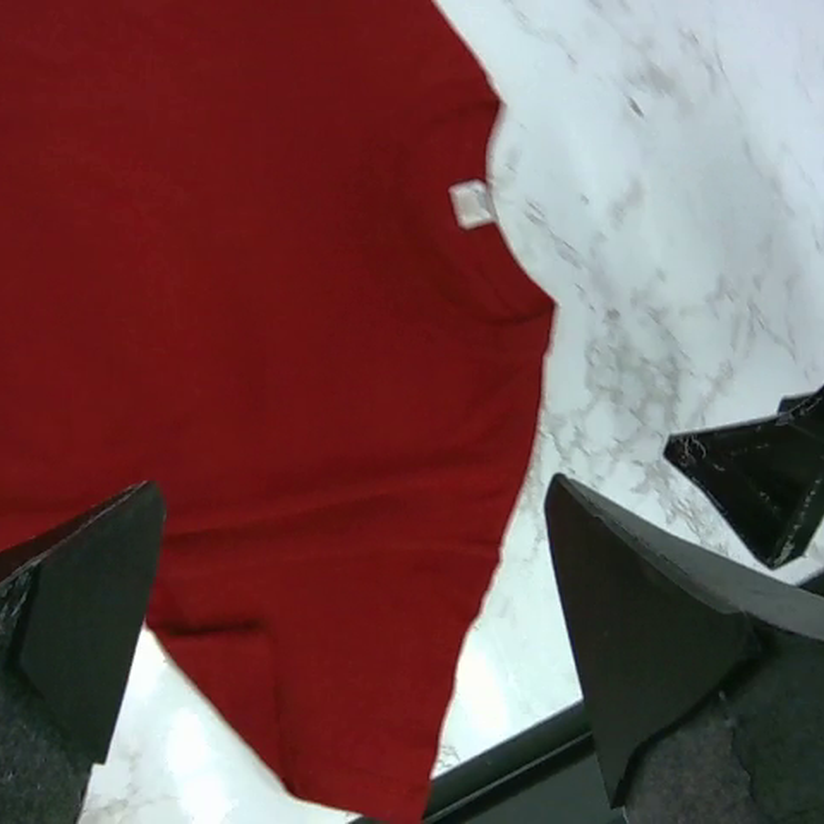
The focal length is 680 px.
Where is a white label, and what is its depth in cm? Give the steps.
Position in the image: (472, 201)
Endpoints: (467, 183), (478, 227)
Apparent span = √((478 − 467)² + (227 − 183)²) = 45 px
Physical span ≈ 3.0 cm
Distance from the camera = focal length × physical span ÷ apparent span = 680 × 3.0 ÷ 45 = 45.3 cm
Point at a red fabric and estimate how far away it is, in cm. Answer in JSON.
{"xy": [126, 241], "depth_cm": 39.4}
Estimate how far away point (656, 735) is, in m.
0.095
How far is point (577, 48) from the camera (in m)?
0.460
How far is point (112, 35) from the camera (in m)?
0.397
